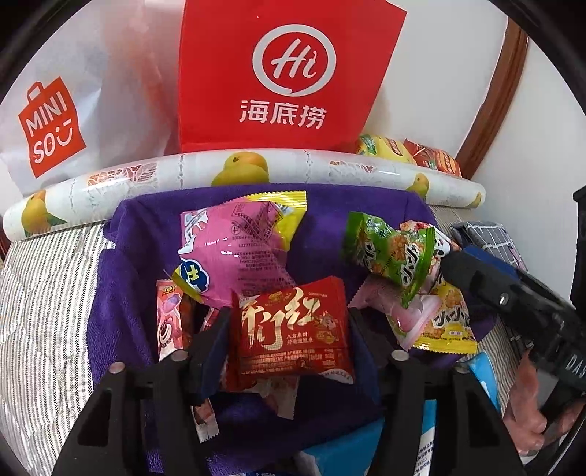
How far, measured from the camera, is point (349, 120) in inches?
9.11

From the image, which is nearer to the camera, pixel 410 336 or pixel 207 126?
pixel 410 336

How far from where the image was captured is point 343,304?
104 mm

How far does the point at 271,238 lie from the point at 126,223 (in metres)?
0.119

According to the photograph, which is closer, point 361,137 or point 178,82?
point 178,82

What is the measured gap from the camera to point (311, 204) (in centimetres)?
23.0

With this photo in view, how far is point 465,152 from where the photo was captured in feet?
1.480

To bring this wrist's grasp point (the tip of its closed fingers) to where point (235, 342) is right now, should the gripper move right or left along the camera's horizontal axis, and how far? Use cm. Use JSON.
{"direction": "left", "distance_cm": 2.5}

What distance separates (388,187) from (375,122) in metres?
0.206

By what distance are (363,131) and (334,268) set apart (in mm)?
321

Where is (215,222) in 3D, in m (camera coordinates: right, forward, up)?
(-0.045, 0.132, 0.019)

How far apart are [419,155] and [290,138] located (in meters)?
0.315

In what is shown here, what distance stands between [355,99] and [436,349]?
0.270 m

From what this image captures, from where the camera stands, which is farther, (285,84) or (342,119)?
(342,119)

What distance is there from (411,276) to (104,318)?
0.210m

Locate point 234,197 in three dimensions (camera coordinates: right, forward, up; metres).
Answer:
(-0.050, 0.198, 0.052)

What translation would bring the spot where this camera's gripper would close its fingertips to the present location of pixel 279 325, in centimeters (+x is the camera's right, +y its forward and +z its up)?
(-0.4, -3.3, 0.3)

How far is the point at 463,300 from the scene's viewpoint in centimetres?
14.7

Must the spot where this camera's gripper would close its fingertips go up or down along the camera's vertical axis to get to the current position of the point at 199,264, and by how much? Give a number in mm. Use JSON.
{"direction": "up", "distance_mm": 29}

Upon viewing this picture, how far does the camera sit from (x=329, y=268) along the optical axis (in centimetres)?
20.4

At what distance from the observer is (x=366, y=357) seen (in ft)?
0.256

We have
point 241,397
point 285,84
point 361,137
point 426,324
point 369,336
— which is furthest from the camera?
point 361,137

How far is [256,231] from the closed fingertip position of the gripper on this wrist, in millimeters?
53

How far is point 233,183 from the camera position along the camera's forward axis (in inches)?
7.69

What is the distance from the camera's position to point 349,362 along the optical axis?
0.290ft

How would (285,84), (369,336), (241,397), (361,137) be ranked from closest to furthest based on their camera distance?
(369,336), (241,397), (285,84), (361,137)

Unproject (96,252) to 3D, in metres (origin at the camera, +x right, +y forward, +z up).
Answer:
(-0.190, 0.161, 0.002)
